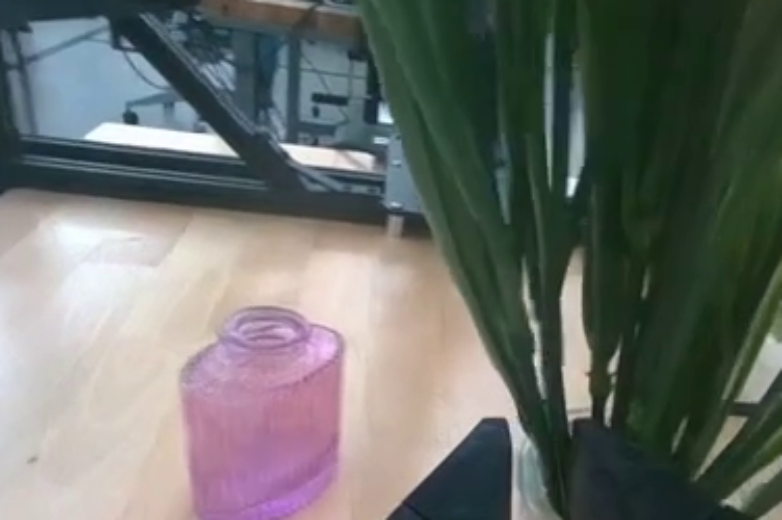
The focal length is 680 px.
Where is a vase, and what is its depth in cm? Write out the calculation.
Location: (261, 381)
Edge pixels: (184, 419), (340, 419)
Size in the image = 340 − 184 = 156 px
Physical size ≈ 6.1 cm
Distance = focal length × physical size / size in the image = 680 × 6.1 / 156 = 26.6 cm
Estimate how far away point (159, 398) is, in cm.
33.1
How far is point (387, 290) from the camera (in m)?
0.461
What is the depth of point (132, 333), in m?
0.372
